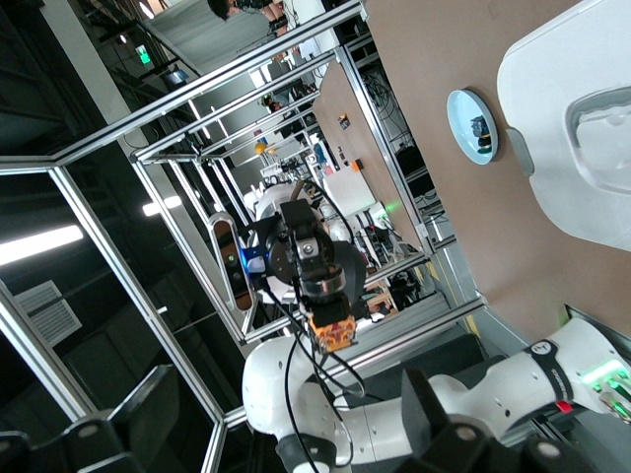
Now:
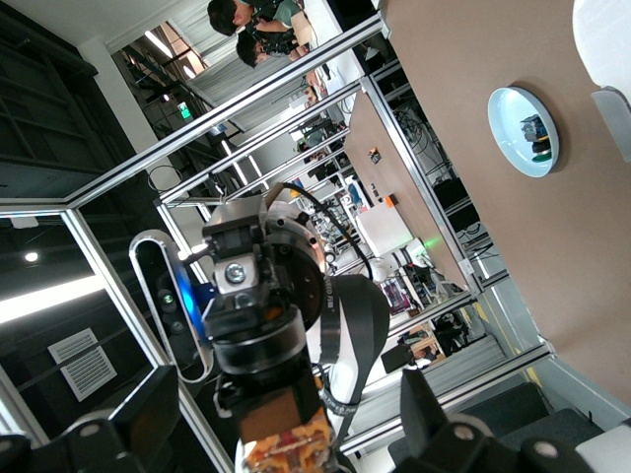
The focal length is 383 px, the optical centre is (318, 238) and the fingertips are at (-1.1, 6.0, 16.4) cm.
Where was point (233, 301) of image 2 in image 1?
[309, 263]
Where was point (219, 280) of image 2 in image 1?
[300, 252]
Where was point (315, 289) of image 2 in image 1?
[329, 253]
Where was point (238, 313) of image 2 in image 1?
[316, 269]
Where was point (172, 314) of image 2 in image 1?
[233, 268]
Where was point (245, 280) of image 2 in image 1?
[313, 251]
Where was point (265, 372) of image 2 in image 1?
[327, 297]
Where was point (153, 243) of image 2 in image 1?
[224, 222]
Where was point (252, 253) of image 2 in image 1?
[314, 237]
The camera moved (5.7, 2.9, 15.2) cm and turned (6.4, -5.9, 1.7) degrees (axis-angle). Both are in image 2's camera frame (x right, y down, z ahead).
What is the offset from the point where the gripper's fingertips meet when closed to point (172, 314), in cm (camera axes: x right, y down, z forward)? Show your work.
In image 1: (233, 268)
Lens distortion: small
With the camera's turn undone = (233, 268) rotated by (-6.4, 5.9, -1.7) degrees = (274, 313)
Shift in x = 274 - 172 = 102 px
Pixels from centre = 274 - 318 = -44 px
Depth = (focal length × move right - pixels from centre × move ahead) / shift = (383 × 5.7 - (-44) × 15.2) / 102 = (2183.1 - (-668.8)) / 102 = 2851.9 / 102 = 28.0 cm
Right of the camera = (x - centre x) × depth / focal length = (172 - 318) × 28.0 / 383 = -10.7 cm
Down from the camera = (y - centre y) × depth / focal length = (314 - 238) × 28.0 / 383 = 5.6 cm
From the fingertips = (right, down, depth) - fingertips = (-10.7, 5.6, 28.0) - (-1.1, 6.0, 16.4) = (-9.6, -0.4, 11.6) cm
Is that point where the fingertips would close? no
